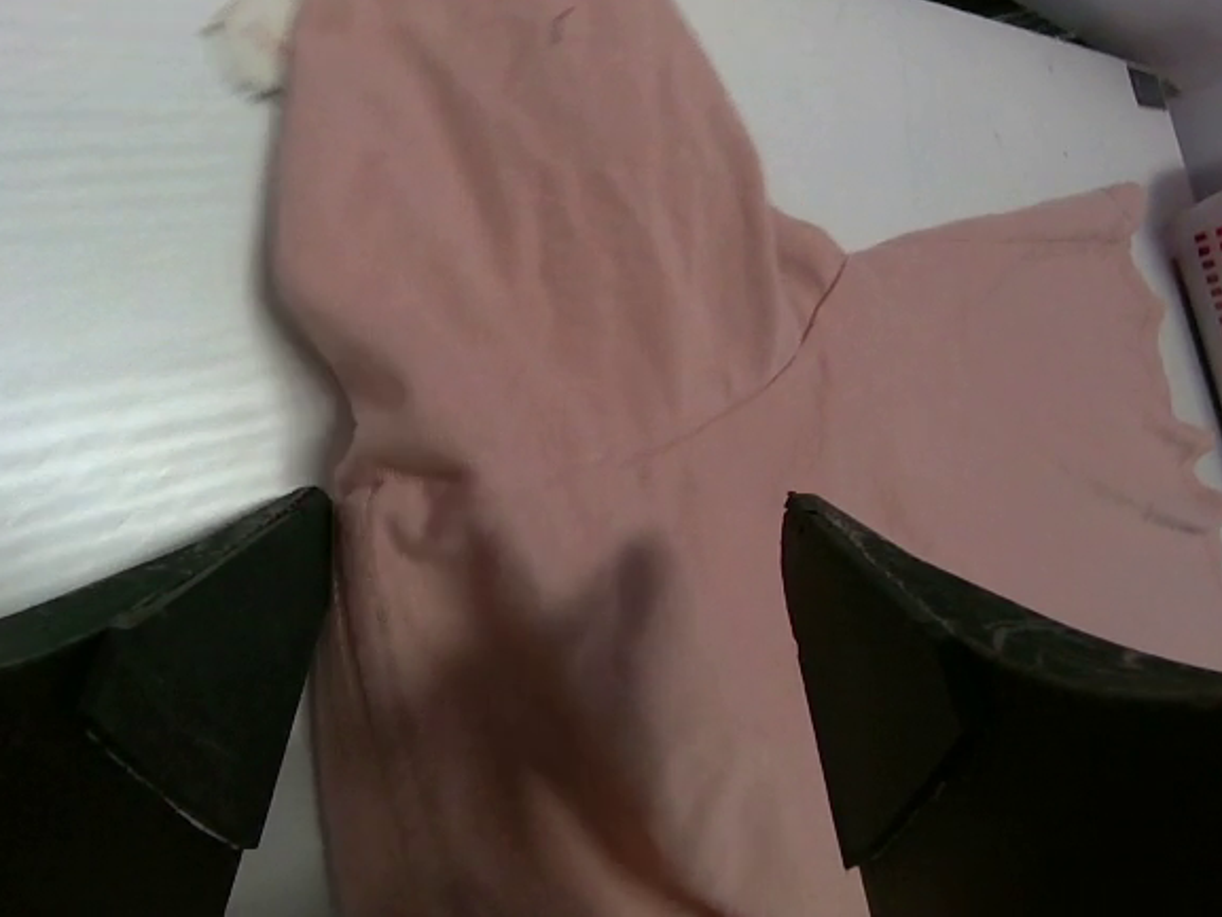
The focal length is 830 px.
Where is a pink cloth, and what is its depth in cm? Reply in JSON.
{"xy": [594, 354], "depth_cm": 19.7}
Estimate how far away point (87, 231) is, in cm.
13.7
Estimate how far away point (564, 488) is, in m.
0.18
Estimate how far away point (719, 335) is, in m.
0.23
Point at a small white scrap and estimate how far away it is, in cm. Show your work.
Pixel: (246, 37)
Edges: (213, 18), (288, 33)
Size in pixels = sqrt((288 - 213)**2 + (33 - 18)**2) = 76 px
Real size ~ 1.4 cm
Distance = focal length * real size / size in pixels = 830 * 1.4 / 76 = 15.3 cm
